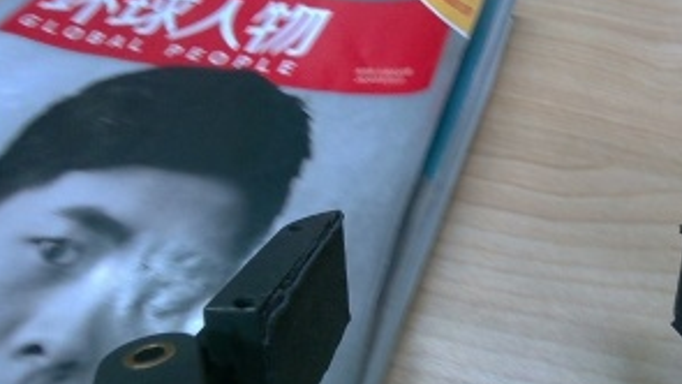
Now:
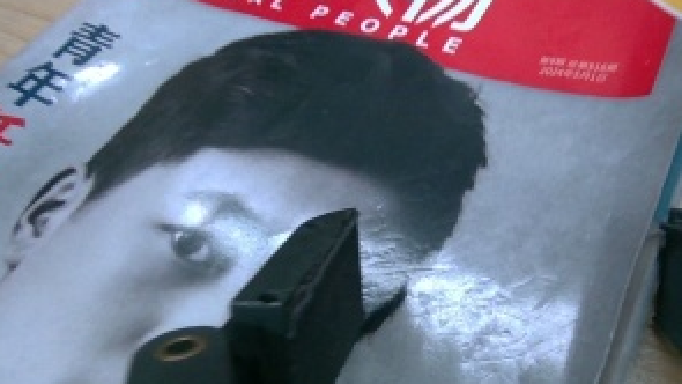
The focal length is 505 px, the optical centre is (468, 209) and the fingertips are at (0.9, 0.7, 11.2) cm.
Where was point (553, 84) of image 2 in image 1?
[364, 89]
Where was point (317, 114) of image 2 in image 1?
[172, 134]
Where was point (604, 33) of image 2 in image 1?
[403, 46]
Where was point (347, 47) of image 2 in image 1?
[199, 77]
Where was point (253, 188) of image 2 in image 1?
[114, 200]
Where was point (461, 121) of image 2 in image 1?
[292, 126]
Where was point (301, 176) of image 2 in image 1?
[158, 185]
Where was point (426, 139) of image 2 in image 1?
[264, 143]
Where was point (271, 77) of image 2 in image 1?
[131, 108]
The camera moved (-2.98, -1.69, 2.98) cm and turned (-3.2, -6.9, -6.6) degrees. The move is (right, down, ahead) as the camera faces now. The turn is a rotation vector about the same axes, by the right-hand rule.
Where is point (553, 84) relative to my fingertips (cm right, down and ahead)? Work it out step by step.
Same point in image 1: (364, 89)
Lens distortion: small
Without the rotation = (364, 89) rotated by (3.2, 6.9, 6.6) degrees = (441, 53)
Disparity in x = 441 - 553 = -112 px
Pixels from centre = 441 - 468 = -27 px
Depth = (focal length * move right - pixels from centre * move ahead) / disparity = (505 * (-2.98) - (-27) * 2.98) / (-112) = (-1504.9 - (-80.46)) / (-112) = -1424.44 / (-112) = 12.7 cm
Right of the camera = (x - centre x) * depth / focal length = (553 - 468) * 12.7 / 505 = 2.1 cm
Down from the camera = (y - centre y) * depth / focal length = (84 - 209) * 12.7 / 505 = -3.1 cm
From the fingertips = (right, down, depth) - fingertips = (2.1, -3.1, 12.7) - (0.9, 0.7, 11.2) = (1.2, -3.8, 1.5) cm
Would the fingertips close on that exact spot? no
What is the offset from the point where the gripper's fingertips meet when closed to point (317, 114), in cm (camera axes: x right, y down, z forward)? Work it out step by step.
Same point in image 1: (172, 134)
Lens distortion: small
Without the rotation = (172, 134) rotated by (3.2, 6.9, 6.6) degrees = (257, 82)
Disparity in x = 257 - 317 = -60 px
Pixels from centre = 257 - 468 = -211 px
Depth = (focal length * move right - pixels from centre * move ahead) / disparity = (505 * (-2.98) - (-211) * 2.98) / (-60) = (-1504.9 - (-628.78)) / (-60) = -876.12 / (-60) = 14.6 cm
Right of the camera = (x - centre x) * depth / focal length = (317 - 468) * 14.6 / 505 = -4.4 cm
Down from the camera = (y - centre y) * depth / focal length = (114 - 209) * 14.6 / 505 = -2.7 cm
From the fingertips = (right, down, depth) - fingertips = (-4.4, -2.7, 14.6) - (0.9, 0.7, 11.2) = (-5.3, -3.4, 3.4) cm
Would the fingertips close on that exact spot? no
